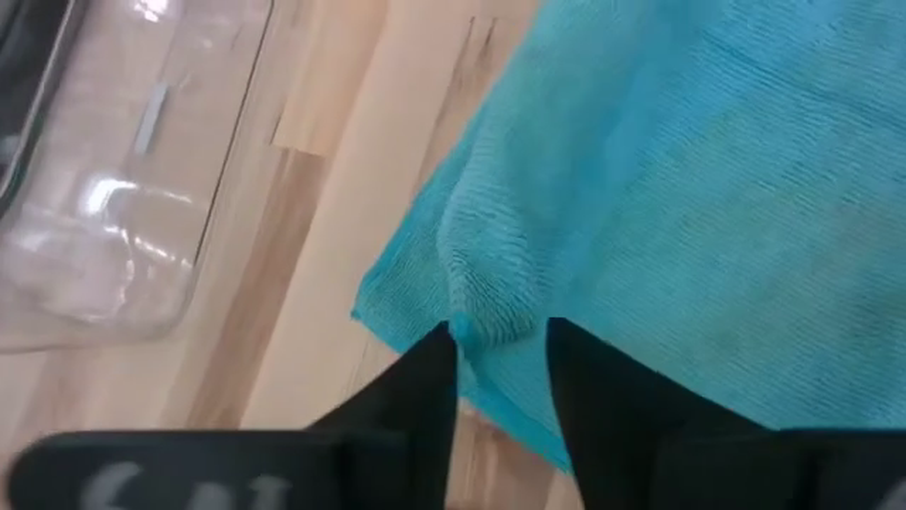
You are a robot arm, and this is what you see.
How deep is the teal towel at (490, 291) relative to the fingertips, in the gripper's pointing direction?
[A] 61 mm [B] 13 mm [C] 28 mm
C
